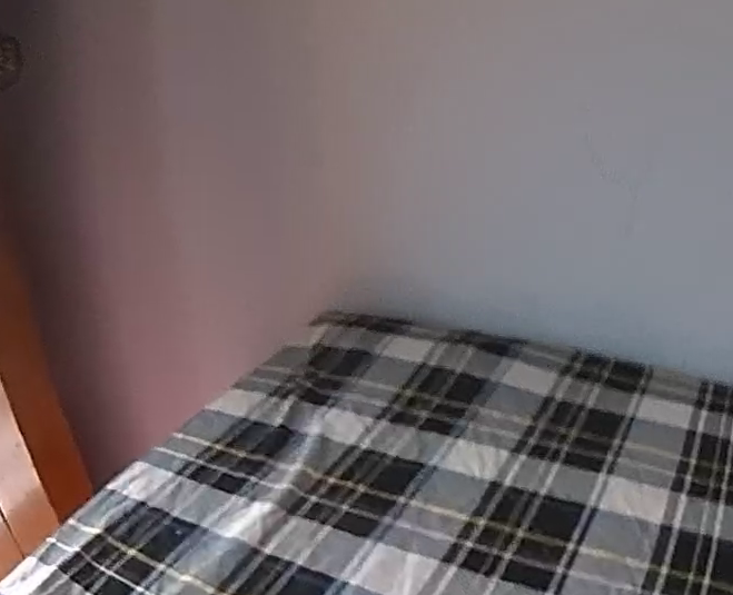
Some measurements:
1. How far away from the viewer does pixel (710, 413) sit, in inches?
11.3 in.
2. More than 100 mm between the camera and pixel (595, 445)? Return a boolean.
True
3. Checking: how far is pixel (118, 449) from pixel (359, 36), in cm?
They're about 47.2 cm apart.
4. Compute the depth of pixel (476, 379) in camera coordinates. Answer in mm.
About 330 mm from the camera.
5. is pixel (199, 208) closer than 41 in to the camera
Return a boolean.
True
